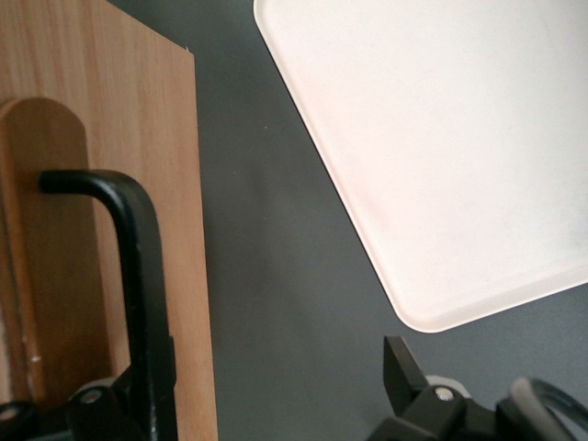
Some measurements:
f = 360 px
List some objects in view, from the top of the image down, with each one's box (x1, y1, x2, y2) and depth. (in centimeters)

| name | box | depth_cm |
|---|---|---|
| white plastic tray | [254, 0, 588, 332] | 32.7 |
| wooden box with handle | [0, 0, 217, 440] | 13.6 |

